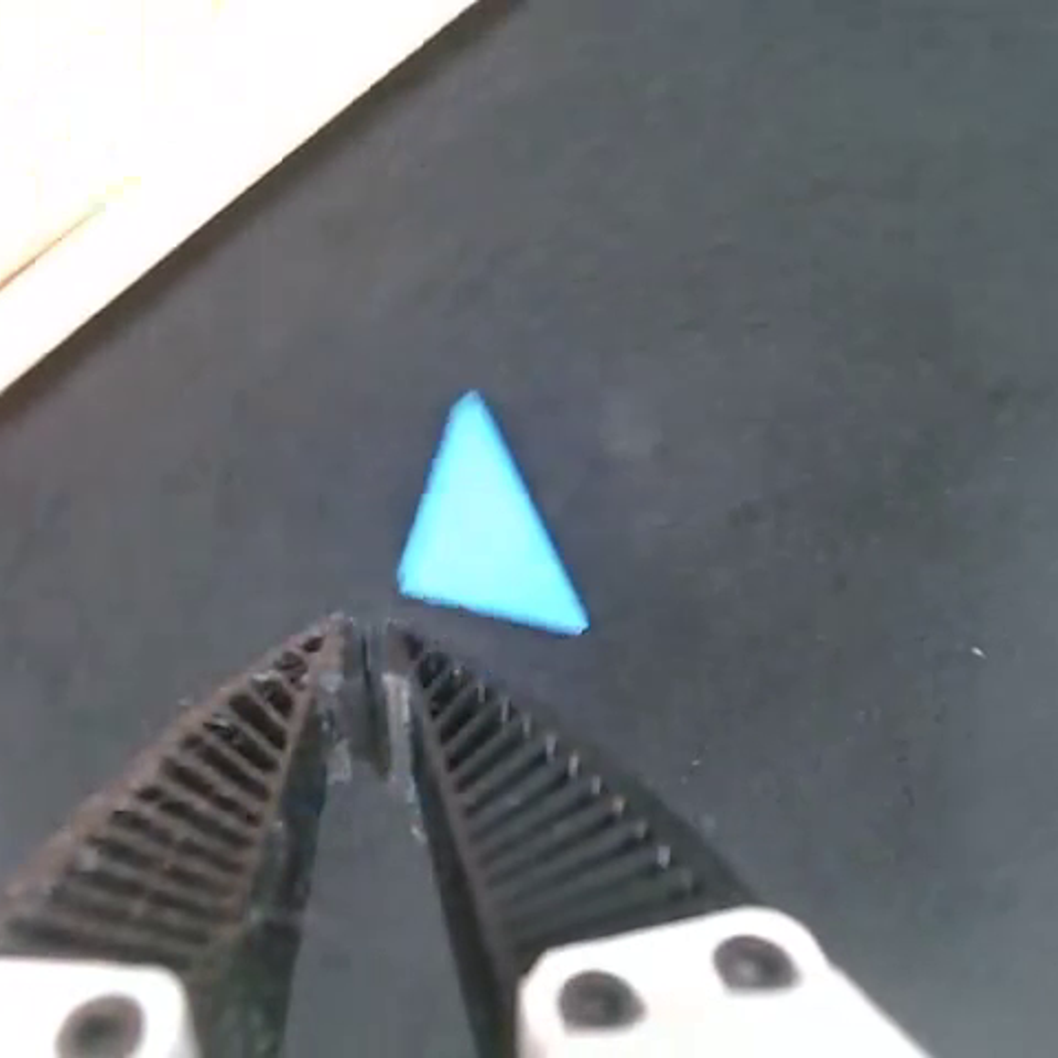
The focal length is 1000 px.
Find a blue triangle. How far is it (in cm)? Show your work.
Pixel: (481, 552)
Endpoints: (399, 573), (534, 508)
Span in pixels = sqrt((534 - 399)^2 + (573 - 508)^2) = 150 px
Physical span: about 2.7 cm
Distance from the camera = focal length * physical span / span in pixels = 1000 * 2.7 / 150 = 18.0 cm
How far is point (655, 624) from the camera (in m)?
0.19
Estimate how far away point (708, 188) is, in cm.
16.1
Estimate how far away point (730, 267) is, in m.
0.17
